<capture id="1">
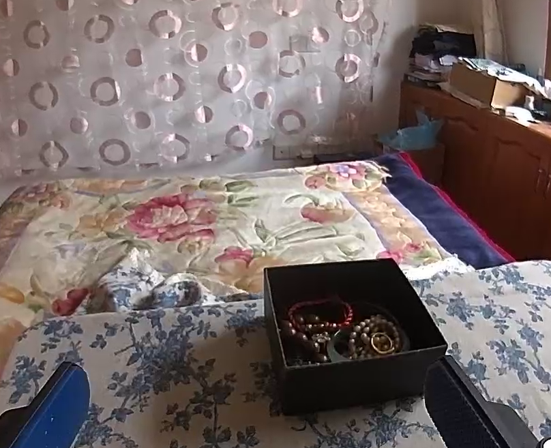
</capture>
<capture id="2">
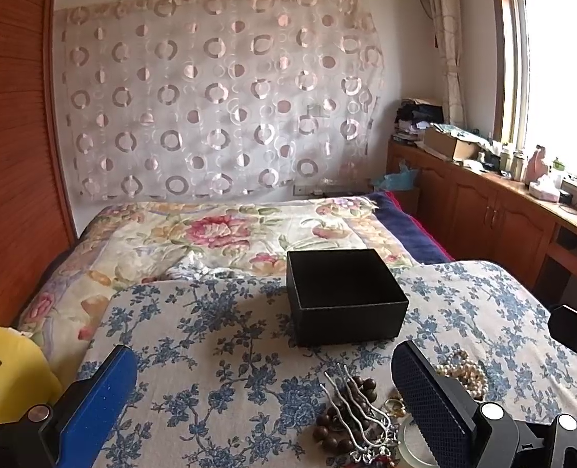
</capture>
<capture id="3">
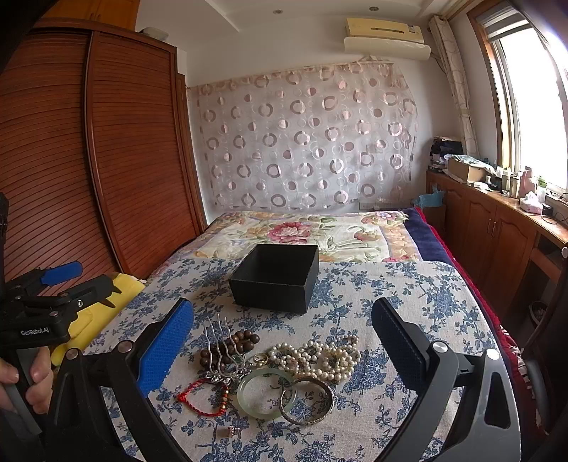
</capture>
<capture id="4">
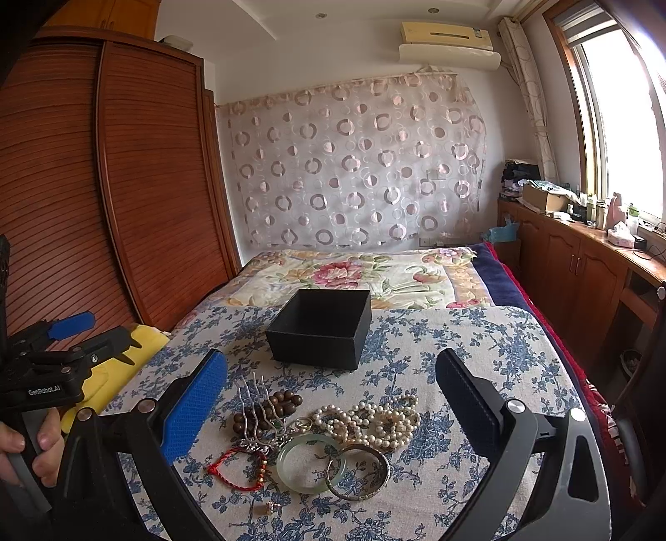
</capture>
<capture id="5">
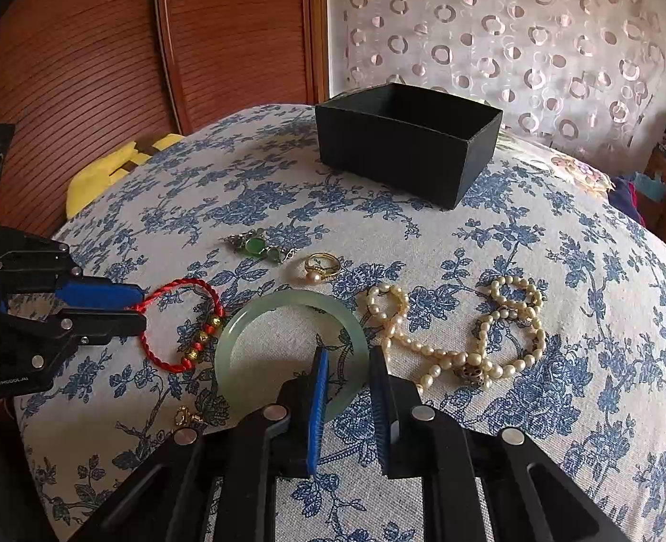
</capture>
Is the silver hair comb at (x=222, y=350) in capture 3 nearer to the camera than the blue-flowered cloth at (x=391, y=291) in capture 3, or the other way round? the silver hair comb
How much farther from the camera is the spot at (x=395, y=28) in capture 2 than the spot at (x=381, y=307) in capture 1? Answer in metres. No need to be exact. 1.56 metres
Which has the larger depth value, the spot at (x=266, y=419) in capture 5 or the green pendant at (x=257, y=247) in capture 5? the green pendant at (x=257, y=247) in capture 5
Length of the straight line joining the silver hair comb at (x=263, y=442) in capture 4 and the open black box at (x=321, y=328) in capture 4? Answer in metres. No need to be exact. 0.22 metres
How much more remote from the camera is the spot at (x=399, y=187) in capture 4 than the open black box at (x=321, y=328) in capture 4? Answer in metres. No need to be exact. 1.58 metres
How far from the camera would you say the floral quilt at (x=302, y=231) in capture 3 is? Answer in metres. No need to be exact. 1.33 metres
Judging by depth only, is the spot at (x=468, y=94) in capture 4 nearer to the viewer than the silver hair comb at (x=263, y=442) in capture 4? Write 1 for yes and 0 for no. 0
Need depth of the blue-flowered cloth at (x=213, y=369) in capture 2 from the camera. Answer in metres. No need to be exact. 0.31 metres
